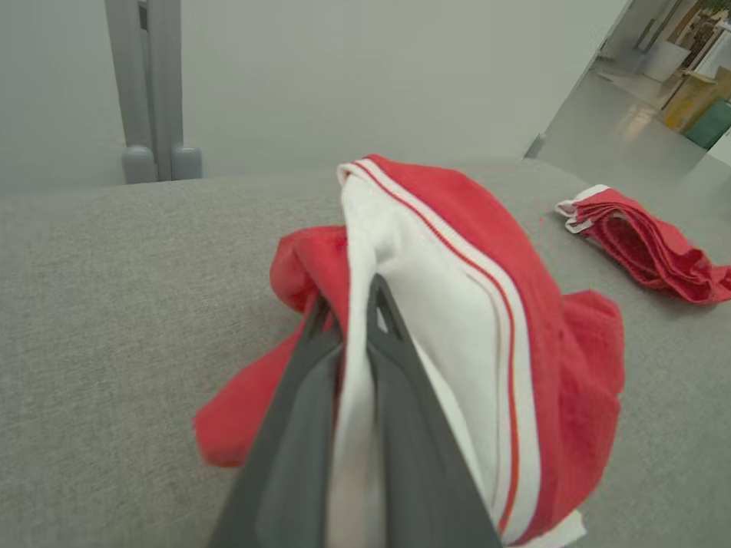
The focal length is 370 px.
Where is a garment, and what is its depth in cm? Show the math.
Position in the image: (645, 242)
Edges: (632, 276), (668, 223)
Apparent size = √((668 − 632)² + (276 − 223)²) = 64 px
True size ≈ 5.6 cm
Distance = focal length × true size / apparent size = 370 × 5.6 / 64 = 32.4 cm
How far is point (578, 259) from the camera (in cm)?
34.5
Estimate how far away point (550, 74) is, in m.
0.850
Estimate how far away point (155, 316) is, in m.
0.192
